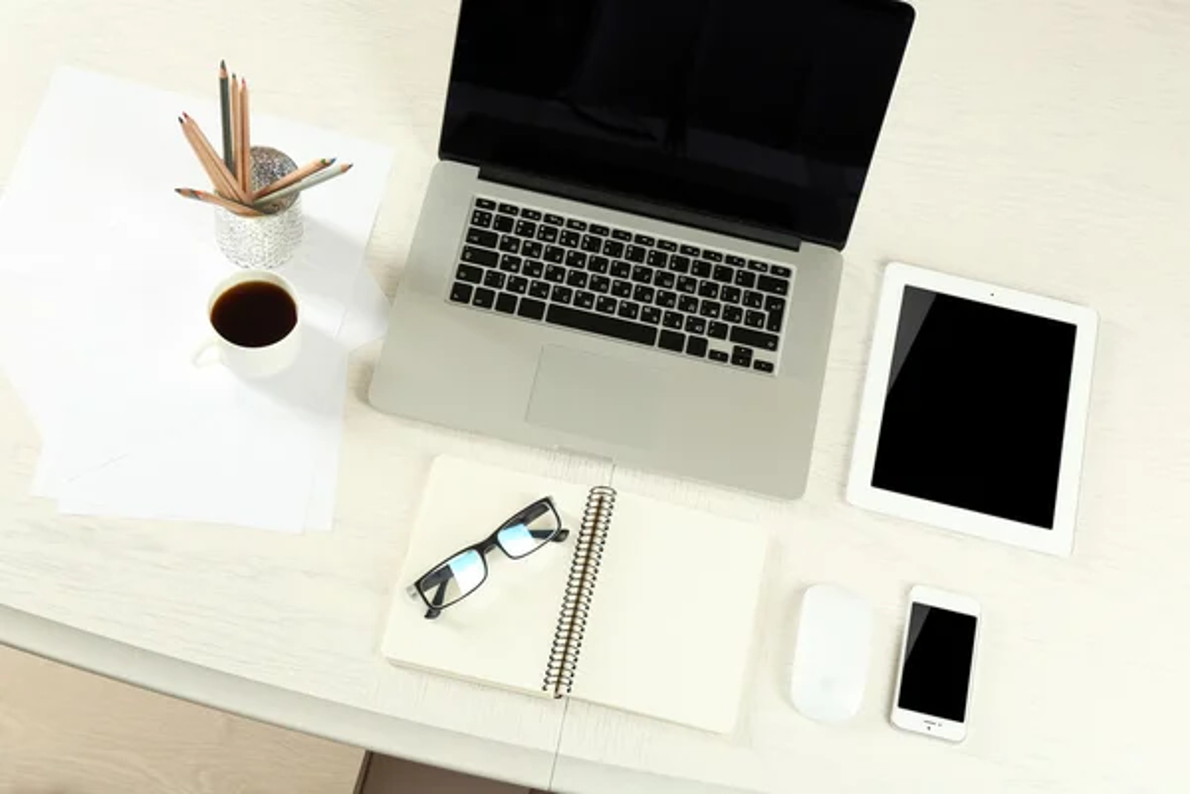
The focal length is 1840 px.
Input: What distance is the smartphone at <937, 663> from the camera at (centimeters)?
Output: 151.2 centimeters
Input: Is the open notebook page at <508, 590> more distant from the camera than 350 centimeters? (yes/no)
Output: no
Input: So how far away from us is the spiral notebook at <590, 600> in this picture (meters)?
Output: 1.507 meters
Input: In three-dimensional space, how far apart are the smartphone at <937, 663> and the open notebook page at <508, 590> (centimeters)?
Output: 35.8 centimeters
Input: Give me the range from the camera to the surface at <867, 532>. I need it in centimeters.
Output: 155.1 centimeters
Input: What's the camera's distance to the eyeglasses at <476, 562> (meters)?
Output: 1.501 meters
